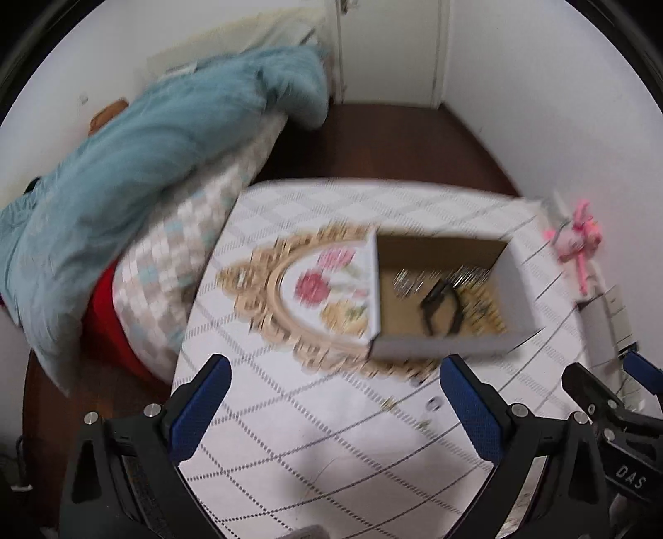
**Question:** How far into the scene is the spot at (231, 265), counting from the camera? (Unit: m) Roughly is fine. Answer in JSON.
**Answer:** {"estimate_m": 0.34}

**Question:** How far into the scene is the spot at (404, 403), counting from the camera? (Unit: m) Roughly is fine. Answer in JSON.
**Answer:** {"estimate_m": 0.23}

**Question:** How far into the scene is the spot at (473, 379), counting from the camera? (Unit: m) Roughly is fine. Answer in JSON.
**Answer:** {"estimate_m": 0.08}

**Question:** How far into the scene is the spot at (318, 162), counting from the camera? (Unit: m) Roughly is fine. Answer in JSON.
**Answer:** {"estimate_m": 1.24}

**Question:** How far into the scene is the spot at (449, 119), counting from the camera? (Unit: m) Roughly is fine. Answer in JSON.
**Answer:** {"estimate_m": 1.62}

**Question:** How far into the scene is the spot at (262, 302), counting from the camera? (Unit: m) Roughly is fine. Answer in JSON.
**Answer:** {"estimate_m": 0.30}

